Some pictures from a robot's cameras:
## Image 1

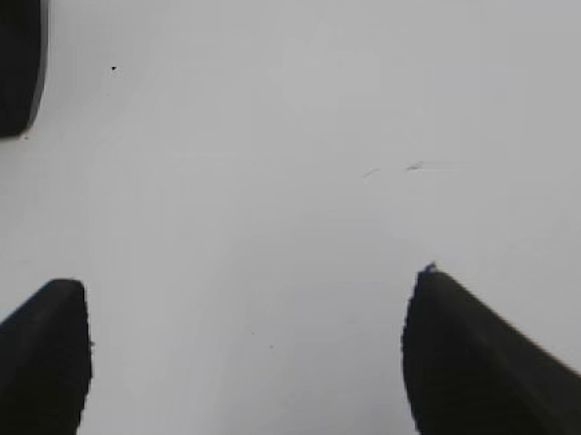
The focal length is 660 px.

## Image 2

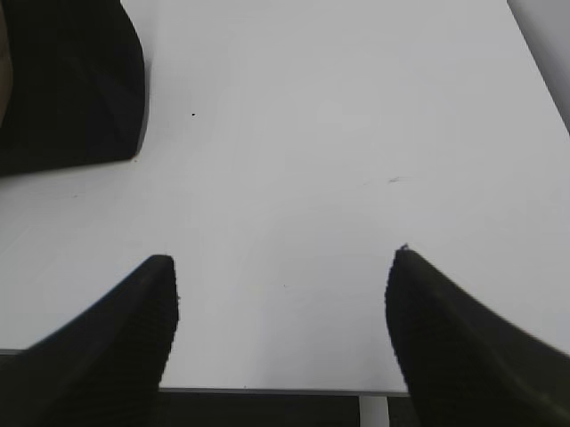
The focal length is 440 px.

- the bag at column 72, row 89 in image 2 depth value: 362 mm
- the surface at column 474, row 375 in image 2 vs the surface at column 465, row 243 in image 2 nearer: the surface at column 474, row 375 in image 2
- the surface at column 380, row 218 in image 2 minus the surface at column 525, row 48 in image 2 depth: -112 mm
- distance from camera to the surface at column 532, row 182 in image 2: 380 mm
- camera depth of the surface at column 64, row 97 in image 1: 422 mm
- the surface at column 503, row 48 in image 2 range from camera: 478 mm
